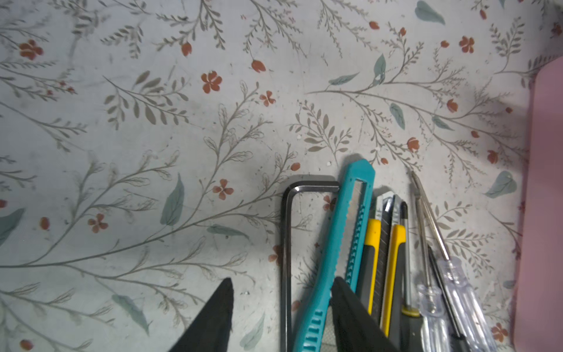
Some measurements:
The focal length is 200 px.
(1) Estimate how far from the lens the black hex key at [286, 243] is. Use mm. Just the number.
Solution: 147
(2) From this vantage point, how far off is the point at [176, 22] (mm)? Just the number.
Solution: 157
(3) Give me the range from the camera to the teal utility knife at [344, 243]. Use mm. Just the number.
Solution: 151
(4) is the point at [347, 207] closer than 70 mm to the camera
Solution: No.
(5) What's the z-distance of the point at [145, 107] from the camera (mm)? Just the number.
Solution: 148
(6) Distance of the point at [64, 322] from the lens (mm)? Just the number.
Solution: 130
